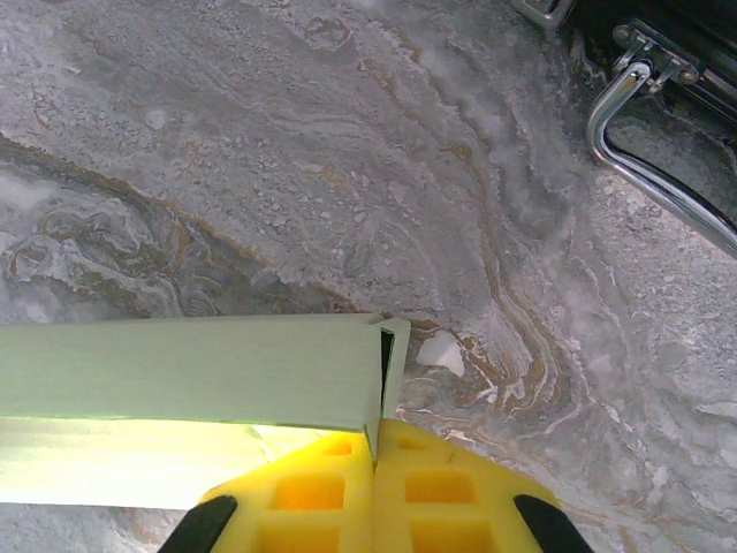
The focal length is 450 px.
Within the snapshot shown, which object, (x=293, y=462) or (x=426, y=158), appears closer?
(x=293, y=462)

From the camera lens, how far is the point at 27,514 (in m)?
0.22

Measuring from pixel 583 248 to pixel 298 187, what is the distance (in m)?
0.13

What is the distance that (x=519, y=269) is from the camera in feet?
0.65

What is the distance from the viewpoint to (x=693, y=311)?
190 mm

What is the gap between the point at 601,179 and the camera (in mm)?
197

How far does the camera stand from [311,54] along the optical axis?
0.703 feet

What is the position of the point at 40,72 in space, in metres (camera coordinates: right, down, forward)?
(-0.170, -0.106, 0.230)

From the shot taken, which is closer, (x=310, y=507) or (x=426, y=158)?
(x=310, y=507)

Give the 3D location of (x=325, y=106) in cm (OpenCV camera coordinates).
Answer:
(-2.1, -8.1, 21.2)

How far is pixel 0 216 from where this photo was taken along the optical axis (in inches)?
9.03

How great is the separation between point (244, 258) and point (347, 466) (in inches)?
6.17

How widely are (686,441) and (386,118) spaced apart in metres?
0.19

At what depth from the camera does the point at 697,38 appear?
0.15m

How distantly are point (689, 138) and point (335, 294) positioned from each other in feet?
0.56

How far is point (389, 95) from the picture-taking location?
20.9 cm

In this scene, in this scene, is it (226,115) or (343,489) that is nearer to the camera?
(343,489)

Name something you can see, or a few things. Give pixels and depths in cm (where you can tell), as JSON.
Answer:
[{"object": "box", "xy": [196, 369]}, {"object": "metal handle", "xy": [656, 173], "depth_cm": 18.4}]
